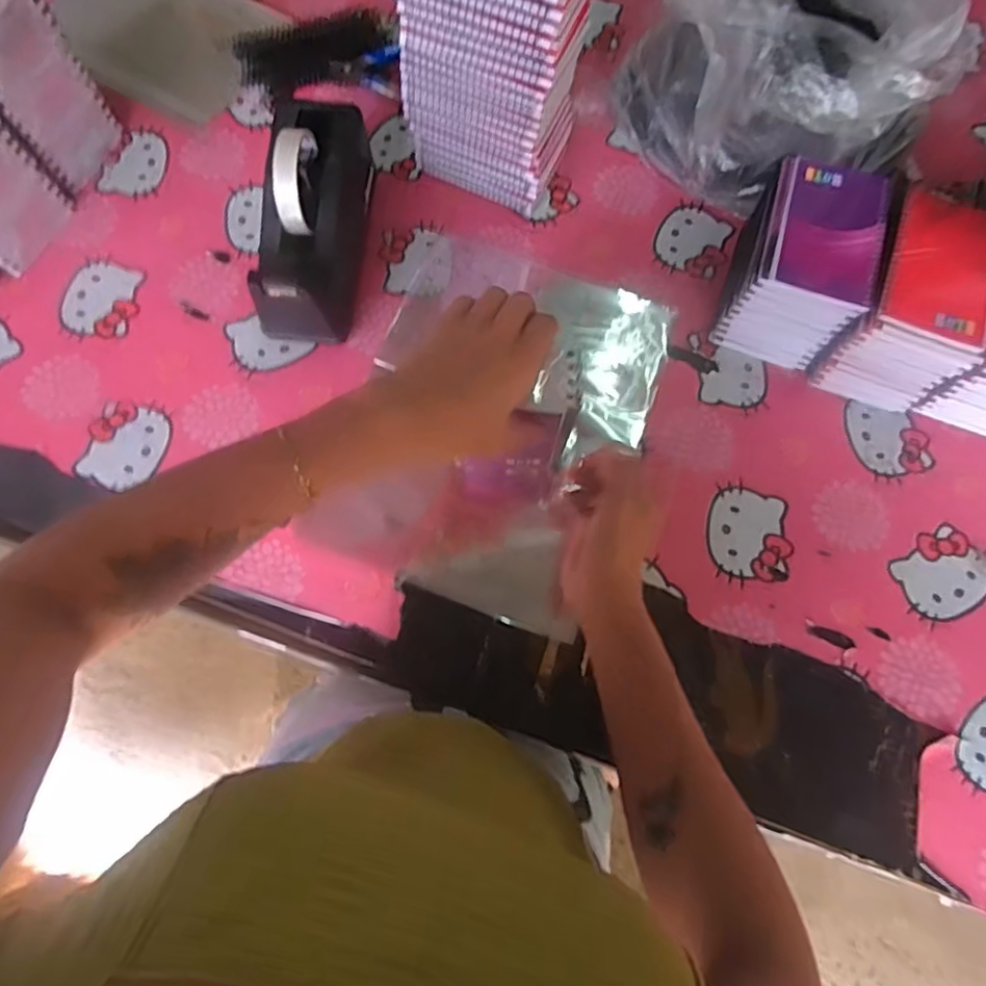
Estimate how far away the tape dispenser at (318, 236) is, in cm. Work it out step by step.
Edges: (331, 101), (295, 341)
True span ≈ 21.8 cm
Span in pixels = √((331 − 295)² + (341 − 101)²) = 243 px
Focal length ≈ 650 px
Depth = focal length × true span / span in pixels = 650 × 21.8 / 243 = 58.3 cm
